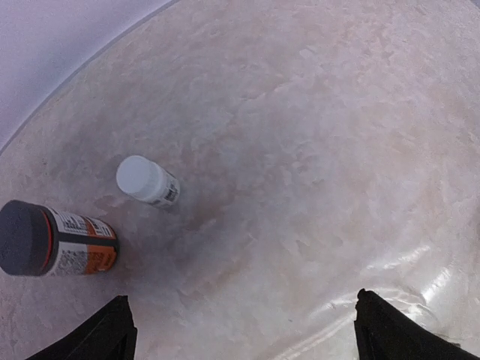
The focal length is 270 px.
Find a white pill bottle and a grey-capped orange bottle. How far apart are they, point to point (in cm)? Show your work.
White pill bottle: at (142, 179), depth: about 18.0 cm
Grey-capped orange bottle: at (46, 240), depth: about 13.7 cm
Difference across the image: about 6.9 cm
Depth difference = 18.0 - 13.7 = 4.3 cm
Total distance = sqrt(difference across the image^2 + depth difference^2) = sqrt(6.9^2 + 4.3^2) = 8.1 cm
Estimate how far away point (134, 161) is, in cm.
18.3
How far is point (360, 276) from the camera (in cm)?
19.6
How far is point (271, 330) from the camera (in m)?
0.193
